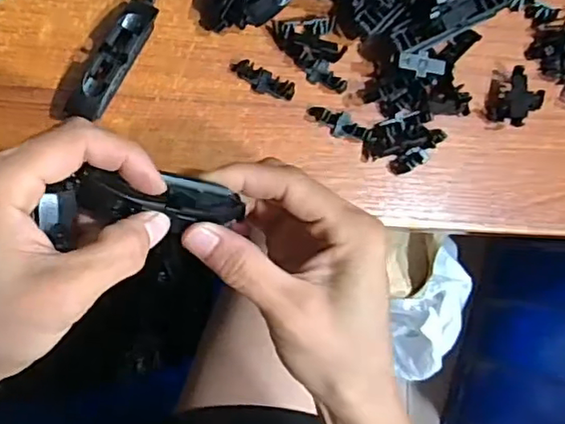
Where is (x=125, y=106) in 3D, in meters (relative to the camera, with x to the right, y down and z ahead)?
(-0.083, -0.056, 0.296)

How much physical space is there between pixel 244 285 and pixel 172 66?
13.5 centimetres

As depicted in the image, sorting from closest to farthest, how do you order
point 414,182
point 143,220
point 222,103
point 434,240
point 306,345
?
1. point 143,220
2. point 306,345
3. point 222,103
4. point 414,182
5. point 434,240

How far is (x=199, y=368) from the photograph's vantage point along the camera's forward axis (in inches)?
19.49

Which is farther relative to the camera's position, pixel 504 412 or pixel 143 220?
pixel 504 412

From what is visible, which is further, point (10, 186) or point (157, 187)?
point (157, 187)

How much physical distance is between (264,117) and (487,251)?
0.73m

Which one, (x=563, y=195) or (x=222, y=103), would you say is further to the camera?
(x=563, y=195)

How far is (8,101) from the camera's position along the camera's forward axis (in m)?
0.28

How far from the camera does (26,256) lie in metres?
0.19

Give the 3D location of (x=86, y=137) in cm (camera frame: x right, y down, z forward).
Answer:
(-7.1, -2.7, 20.0)

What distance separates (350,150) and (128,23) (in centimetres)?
14.0

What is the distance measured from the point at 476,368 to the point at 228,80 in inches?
31.41

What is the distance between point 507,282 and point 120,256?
83.1 cm

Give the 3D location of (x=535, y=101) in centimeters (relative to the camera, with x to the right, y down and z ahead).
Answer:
(13.9, -6.5, 36.8)

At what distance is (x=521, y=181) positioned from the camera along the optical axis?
0.37 meters

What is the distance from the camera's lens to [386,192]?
0.35 meters

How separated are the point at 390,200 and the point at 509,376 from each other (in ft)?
2.23

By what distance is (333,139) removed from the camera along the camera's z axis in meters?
0.34

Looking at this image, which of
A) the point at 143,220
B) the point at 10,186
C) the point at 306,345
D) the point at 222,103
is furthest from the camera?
the point at 222,103

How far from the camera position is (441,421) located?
3.357 feet

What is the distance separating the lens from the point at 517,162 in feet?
1.21

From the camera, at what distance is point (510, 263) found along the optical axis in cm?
93.8
